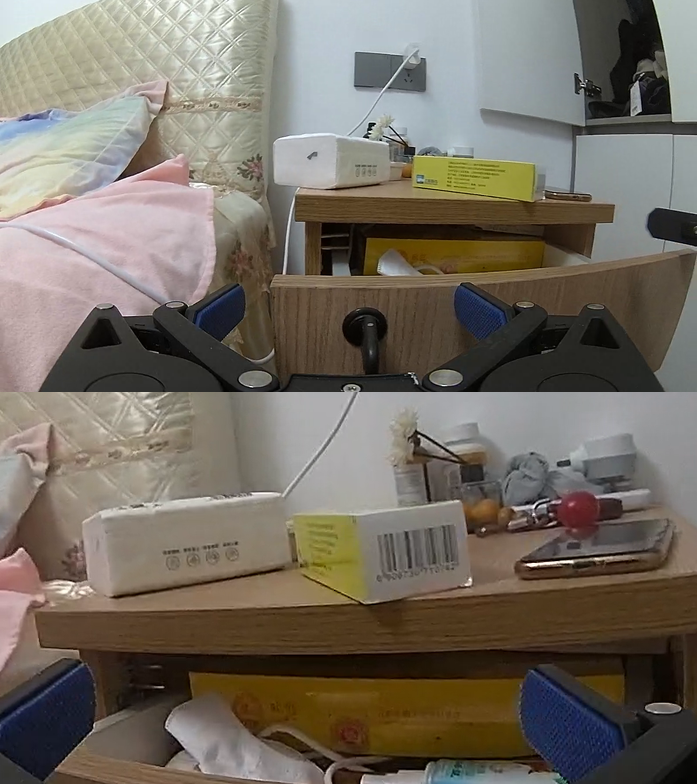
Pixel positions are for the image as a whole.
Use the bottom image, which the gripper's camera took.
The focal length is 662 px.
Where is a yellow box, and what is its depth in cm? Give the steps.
Pixel: (384, 554)
Opposite edges: (377, 509), (385, 601)
Apparent size = √((385 - 377)² + (601 - 509)²) = 92 px
Actual size ≈ 4.0 cm
Depth = focal length × actual size / apparent size = 662 × 4.0 / 92 = 28.8 cm
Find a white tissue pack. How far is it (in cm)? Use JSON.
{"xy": [185, 541], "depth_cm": 44.0}
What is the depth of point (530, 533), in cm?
48.8
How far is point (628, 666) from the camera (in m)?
0.333
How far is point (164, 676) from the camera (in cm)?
42.5
